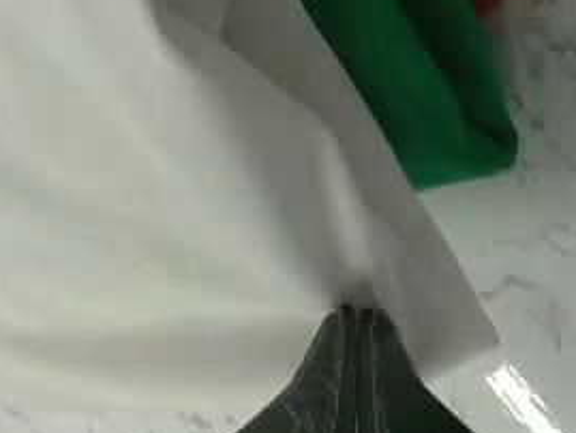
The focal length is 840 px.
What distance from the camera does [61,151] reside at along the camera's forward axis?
15.5cm

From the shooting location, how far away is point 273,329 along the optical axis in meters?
0.151

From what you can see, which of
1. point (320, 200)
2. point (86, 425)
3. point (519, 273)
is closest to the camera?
point (320, 200)

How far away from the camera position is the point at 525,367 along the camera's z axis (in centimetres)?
17.9

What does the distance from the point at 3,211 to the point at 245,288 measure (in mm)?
55

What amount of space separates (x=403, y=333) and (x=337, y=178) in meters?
0.028

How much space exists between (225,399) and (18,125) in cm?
6.5

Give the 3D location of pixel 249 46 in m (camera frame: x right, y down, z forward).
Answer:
(-0.006, -0.028, 0.140)

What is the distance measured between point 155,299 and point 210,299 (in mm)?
13

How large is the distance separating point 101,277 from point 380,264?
2.33 inches

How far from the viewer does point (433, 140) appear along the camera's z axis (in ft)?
0.497

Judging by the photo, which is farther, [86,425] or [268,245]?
[86,425]

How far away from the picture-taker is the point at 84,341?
179 mm

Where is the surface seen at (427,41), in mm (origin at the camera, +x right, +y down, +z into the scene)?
(25, -31, 149)

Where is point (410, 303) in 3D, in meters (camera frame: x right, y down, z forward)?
(0.021, 0.015, 0.141)

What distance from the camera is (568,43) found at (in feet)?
0.483

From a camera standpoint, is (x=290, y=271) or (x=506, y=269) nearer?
(x=290, y=271)

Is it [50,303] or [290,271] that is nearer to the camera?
[290,271]

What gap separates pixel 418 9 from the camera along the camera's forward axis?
0.481 ft

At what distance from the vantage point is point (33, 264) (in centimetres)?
17.5

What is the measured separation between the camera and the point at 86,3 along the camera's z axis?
0.432 feet

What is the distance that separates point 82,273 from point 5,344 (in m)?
0.036

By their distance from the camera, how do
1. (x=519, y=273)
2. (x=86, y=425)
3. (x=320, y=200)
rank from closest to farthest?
(x=320, y=200), (x=519, y=273), (x=86, y=425)
